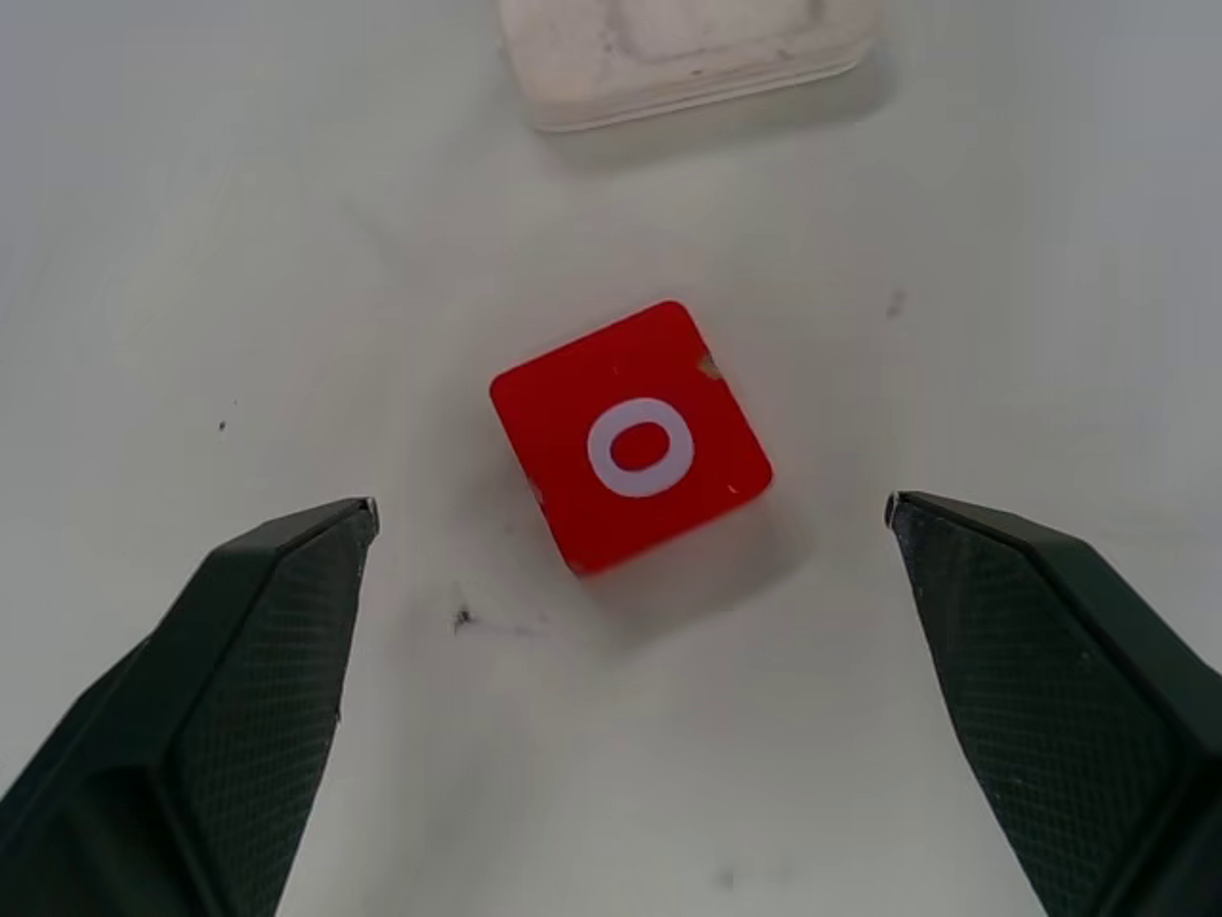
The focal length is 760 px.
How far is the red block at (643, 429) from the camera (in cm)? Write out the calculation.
Actual span ~ 3.2 cm
Edges: (530, 481), (728, 390)
Apparent span = sqrt((728 - 530)**2 + (481 - 390)**2) = 218 px
Distance = focal length * actual span / apparent span = 760 * 3.2 / 218 = 11.2 cm
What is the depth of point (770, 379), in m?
0.129
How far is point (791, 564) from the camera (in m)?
0.120
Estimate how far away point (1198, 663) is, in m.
0.064
